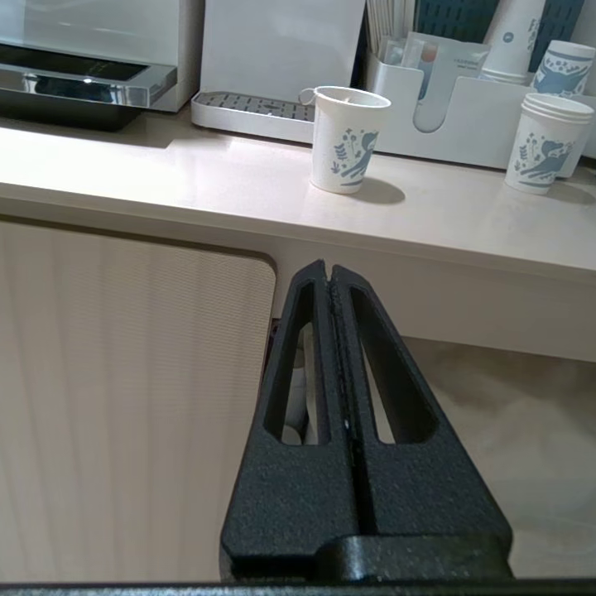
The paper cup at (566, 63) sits 64.7 cm from the camera.
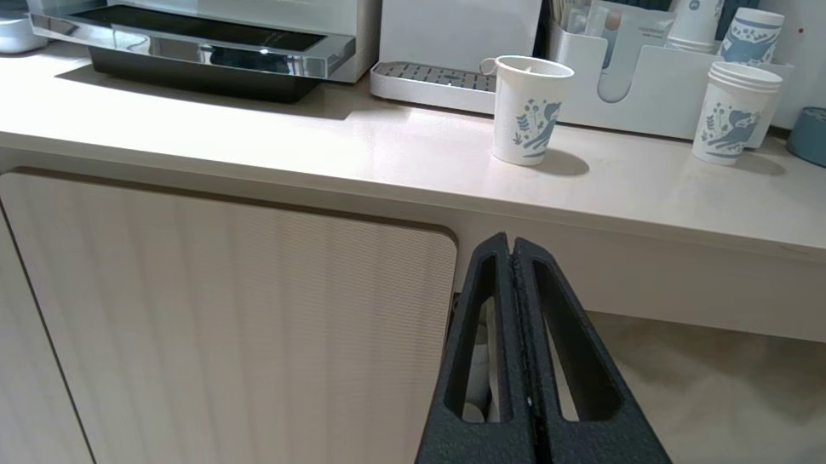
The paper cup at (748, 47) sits 65.7 cm from the camera.
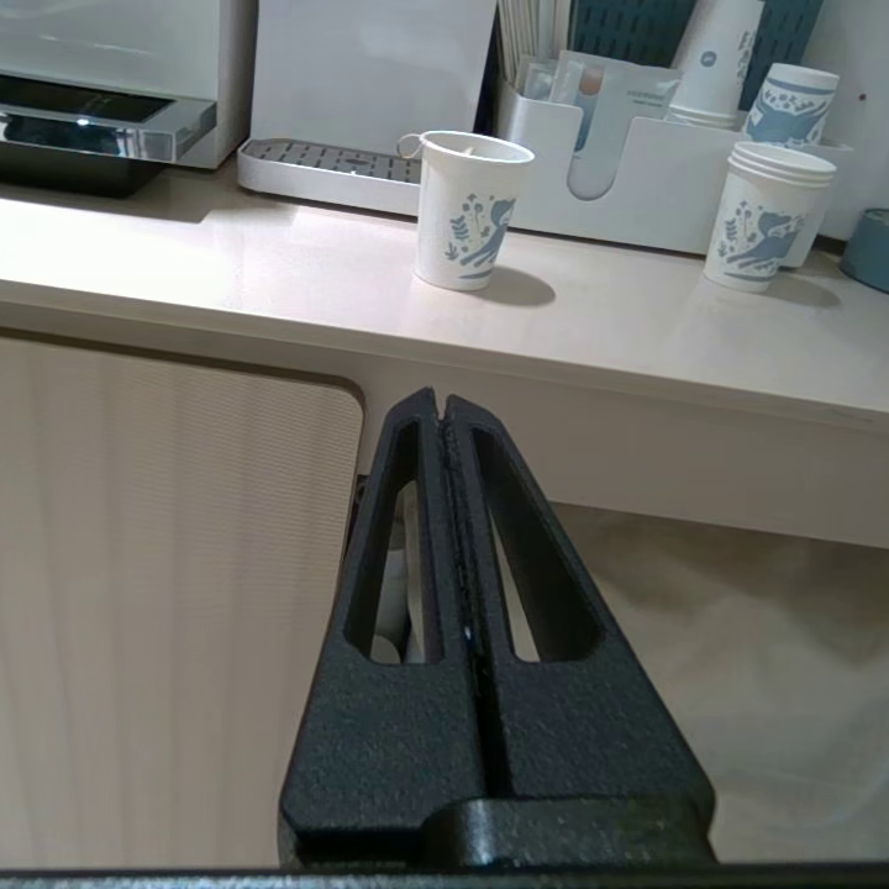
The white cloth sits 76.3 cm from the camera.
